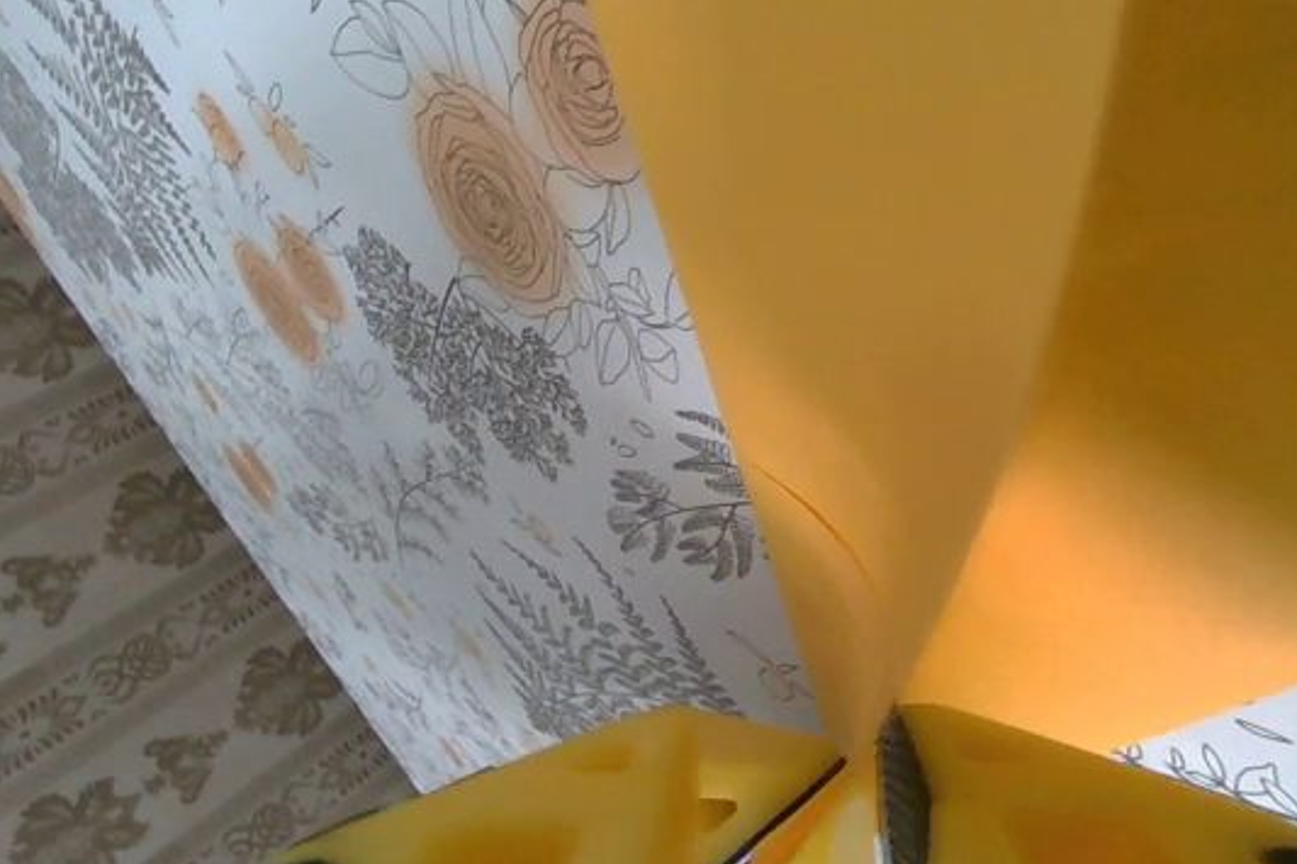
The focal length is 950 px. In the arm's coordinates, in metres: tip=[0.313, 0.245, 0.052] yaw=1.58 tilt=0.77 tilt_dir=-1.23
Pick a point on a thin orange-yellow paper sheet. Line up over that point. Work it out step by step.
Thin orange-yellow paper sheet: at (918, 37)
Spot straight below the gripper: (999, 532)
Offset right in the picture ~ -0.018 m
Offset up in the picture ~ 0.055 m
Picture right, in the arm's axes = (cos(yaw), sin(yaw)) = (cos(1.58), sin(1.58)) = (-0.009, 1.000)
Picture up, in the arm's axes = (-sin(yaw), cos(yaw)) = (-1.000, -0.009)
Move = offset right * picture right + offset up * picture up = -0.018 * (-0.009, 1.000) + 0.055 * (-1.000, -0.009) = (-0.055, -0.018) m
Target = tip + move = (0.313, 0.245) + (-0.055, -0.018) = (0.258, 0.227) m
Length of the move = sqrt((-0.055)**2 + (-0.018)**2) = 0.058 m
Lined up before moving (within 0.02 m)? 0.058 >= 0.02, so no
